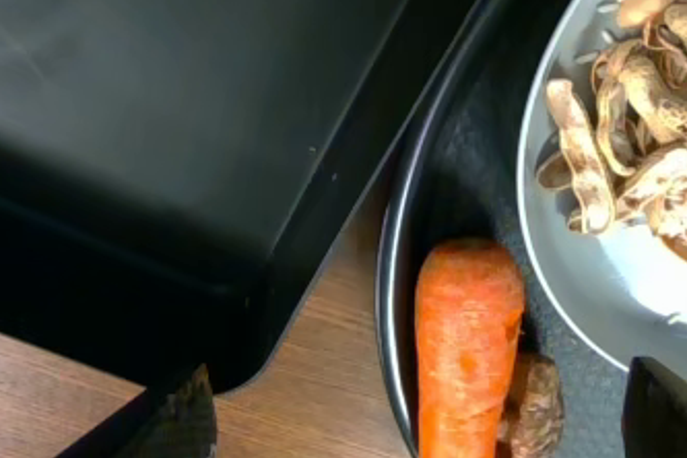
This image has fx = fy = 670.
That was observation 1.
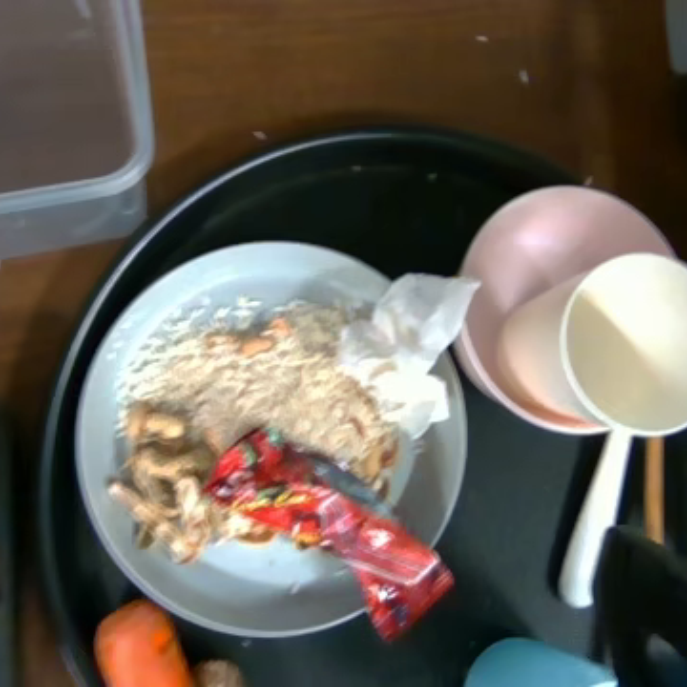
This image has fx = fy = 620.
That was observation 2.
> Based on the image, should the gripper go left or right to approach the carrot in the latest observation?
Left
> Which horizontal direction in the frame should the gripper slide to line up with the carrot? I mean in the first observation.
Right
